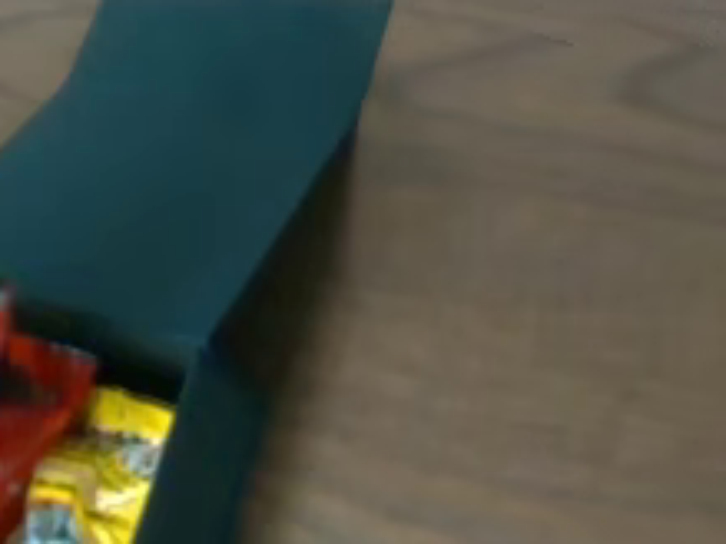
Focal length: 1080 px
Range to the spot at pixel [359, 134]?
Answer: about 59.2 centimetres
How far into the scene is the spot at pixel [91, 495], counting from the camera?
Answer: about 49.7 centimetres
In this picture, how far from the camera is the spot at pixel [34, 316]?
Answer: about 51.5 centimetres
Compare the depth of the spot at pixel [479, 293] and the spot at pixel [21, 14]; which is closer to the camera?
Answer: the spot at pixel [479, 293]
